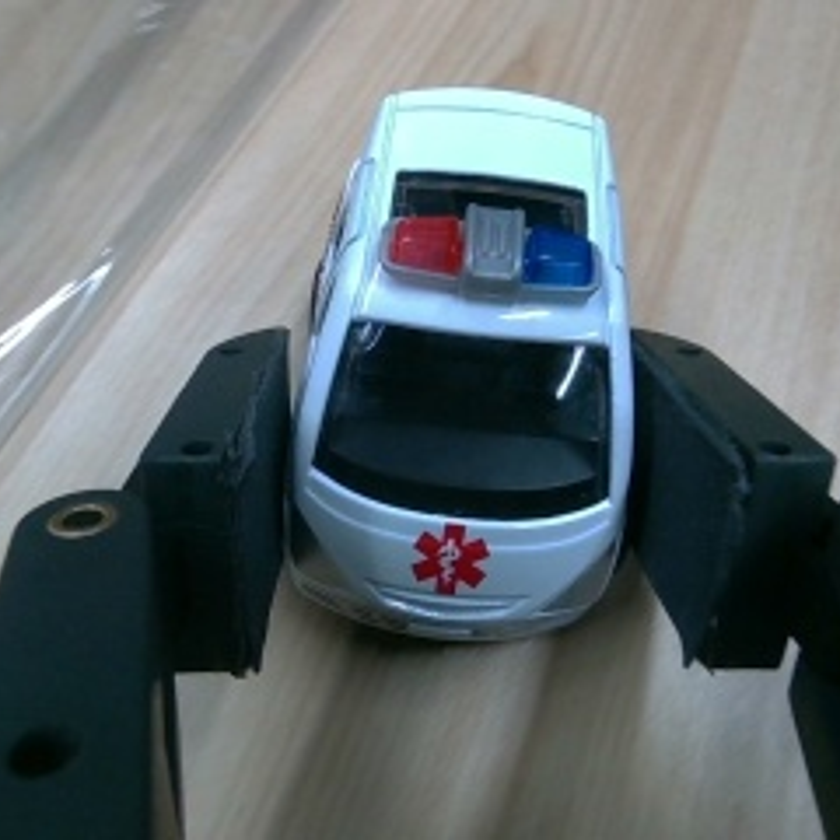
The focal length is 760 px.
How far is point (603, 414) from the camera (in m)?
0.087
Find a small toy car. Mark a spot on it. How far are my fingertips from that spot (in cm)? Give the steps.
Where the fingertips would meet: at (439, 387), depth ≈ 10.8 cm
Small toy car: at (463, 400), depth ≈ 8.8 cm
Forward = object depth − fingertip depth = 8.8 − 10.8 = -2.0 cm
Right of the fingertips ≈ 0.2 cm
Down from the fingertips ≈ 0.2 cm
Total distance = √(forward² + right² + down²) = √((-2.0)² + 0.2² + 0.2²) = 2.0 cm
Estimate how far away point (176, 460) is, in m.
0.071
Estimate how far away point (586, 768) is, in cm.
9.9
